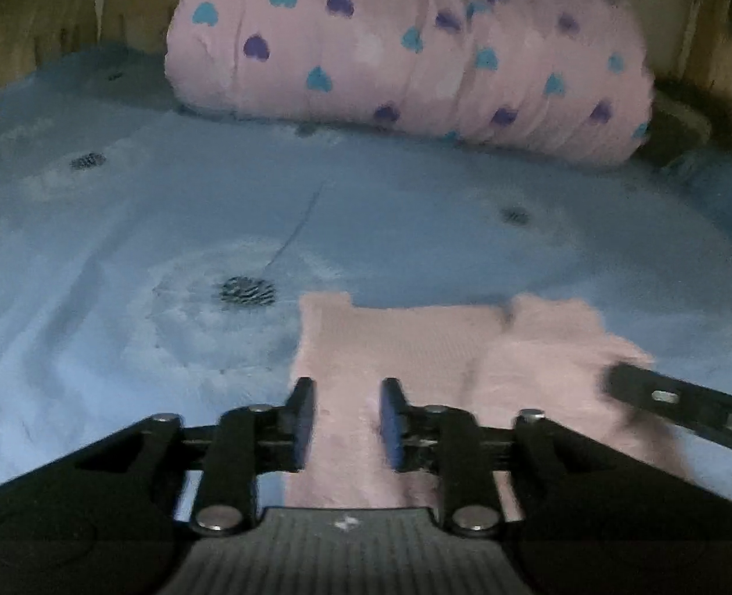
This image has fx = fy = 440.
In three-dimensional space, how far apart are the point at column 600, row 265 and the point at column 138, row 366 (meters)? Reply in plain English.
Straight-line distance, the point at column 600, row 265 to the point at column 138, row 366: 0.479 meters.
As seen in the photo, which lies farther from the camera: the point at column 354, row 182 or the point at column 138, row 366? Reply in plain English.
Of the point at column 354, row 182 and the point at column 138, row 366, the one with the larger depth is the point at column 354, row 182.
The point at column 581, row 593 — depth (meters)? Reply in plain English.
The point at column 581, row 593 appears at a camera distance of 0.042 meters.
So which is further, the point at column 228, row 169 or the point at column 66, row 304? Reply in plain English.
Of the point at column 228, row 169 and the point at column 66, row 304, the one farther from the camera is the point at column 228, row 169.
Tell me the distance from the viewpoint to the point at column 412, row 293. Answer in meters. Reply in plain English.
From the viewpoint of this photo, the point at column 412, row 293 is 0.371 meters away.
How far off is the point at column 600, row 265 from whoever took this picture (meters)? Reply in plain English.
The range from the camera to the point at column 600, row 265 is 0.460 meters.
